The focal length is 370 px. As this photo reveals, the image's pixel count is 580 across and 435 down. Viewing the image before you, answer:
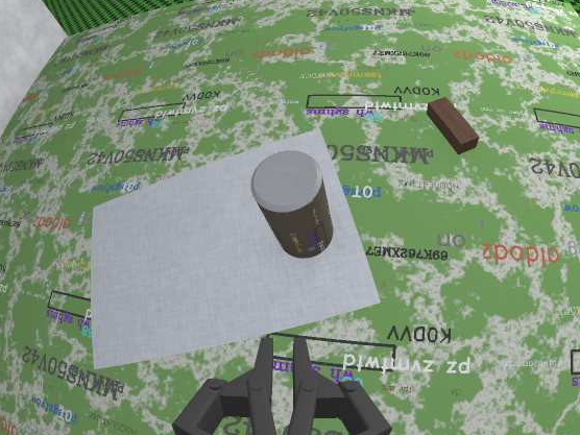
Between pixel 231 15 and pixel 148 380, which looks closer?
pixel 148 380

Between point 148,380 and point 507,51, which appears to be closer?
point 148,380

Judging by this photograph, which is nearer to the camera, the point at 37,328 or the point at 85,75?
the point at 37,328

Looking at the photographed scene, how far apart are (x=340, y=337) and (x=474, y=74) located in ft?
1.47

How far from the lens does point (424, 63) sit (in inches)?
20.87

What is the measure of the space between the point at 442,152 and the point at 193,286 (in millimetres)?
361

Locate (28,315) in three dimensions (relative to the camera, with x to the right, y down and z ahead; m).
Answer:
(-0.411, 0.150, 0.460)

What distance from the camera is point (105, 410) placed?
37.4 cm

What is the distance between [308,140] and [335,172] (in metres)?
0.07

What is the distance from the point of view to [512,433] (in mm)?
284

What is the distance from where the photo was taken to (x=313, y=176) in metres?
0.32

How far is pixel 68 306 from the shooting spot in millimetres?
453

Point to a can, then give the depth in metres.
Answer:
[294, 202], 0.313 metres

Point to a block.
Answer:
[452,125]

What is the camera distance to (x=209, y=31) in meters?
0.68

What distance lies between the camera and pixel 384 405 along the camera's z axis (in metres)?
0.33

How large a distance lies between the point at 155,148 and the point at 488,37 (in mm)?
610

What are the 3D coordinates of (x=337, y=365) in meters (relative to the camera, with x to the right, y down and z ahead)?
(0.050, 0.154, 0.358)

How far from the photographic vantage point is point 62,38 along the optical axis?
873 mm
